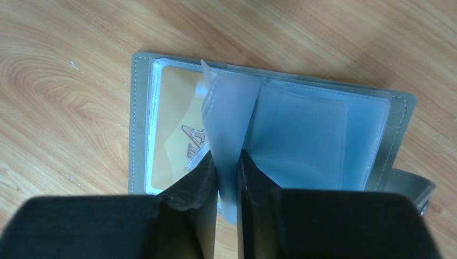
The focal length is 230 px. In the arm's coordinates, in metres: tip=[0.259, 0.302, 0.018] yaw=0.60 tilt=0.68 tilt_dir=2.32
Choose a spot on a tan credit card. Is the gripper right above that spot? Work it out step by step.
Tan credit card: pixel (180, 135)
Going straight down, the gripper lands at: (218, 152)
Gap right in the picture ≈ -0.025 m
Gap up in the picture ≈ 0.013 m
Picture right, in the arm's axes = (cos(yaw), sin(yaw)) = (cos(0.60), sin(0.60)) = (0.825, 0.565)
Picture up, in the arm's axes = (-sin(yaw), cos(yaw)) = (-0.565, 0.825)
Move = gap right * picture right + gap up * picture up = -0.025 * (0.825, 0.565) + 0.013 * (-0.565, 0.825) = (-0.028, -0.003) m
New position = tip + move = (0.259, 0.302) + (-0.028, -0.003) = (0.231, 0.299) m
Distance to move = sqrt((-0.028)^2 + (-0.003)^2) = 0.028 m
Lined up (within 0.02 m)? 0.028 >= 0.02, so no
